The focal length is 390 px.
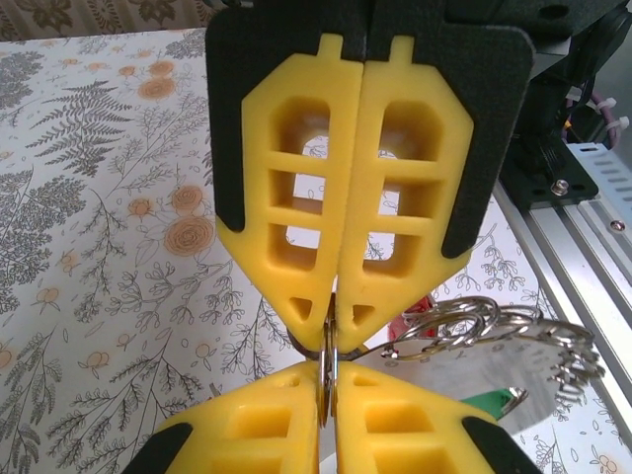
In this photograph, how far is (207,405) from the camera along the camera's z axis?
71 millimetres

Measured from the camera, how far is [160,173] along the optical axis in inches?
13.66

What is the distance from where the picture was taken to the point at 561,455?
212 millimetres

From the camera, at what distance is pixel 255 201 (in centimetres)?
7.6

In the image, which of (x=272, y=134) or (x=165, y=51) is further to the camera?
(x=165, y=51)

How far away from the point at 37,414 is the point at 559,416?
0.31 meters

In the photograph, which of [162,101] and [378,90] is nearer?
[378,90]

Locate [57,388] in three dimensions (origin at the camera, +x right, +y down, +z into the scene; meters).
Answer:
(-0.162, 0.094, 0.236)

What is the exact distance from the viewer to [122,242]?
301 mm

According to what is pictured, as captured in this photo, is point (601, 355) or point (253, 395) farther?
point (601, 355)

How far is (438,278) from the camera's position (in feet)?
0.26

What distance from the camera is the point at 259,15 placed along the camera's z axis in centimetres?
6.3

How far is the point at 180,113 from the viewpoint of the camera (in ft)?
1.31

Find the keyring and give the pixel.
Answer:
(329, 387)

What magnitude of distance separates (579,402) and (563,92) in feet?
0.78

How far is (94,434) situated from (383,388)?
0.22 m

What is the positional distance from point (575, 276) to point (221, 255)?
0.26 metres

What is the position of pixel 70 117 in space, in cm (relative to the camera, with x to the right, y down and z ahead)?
(-25.9, -12.6, 39.7)
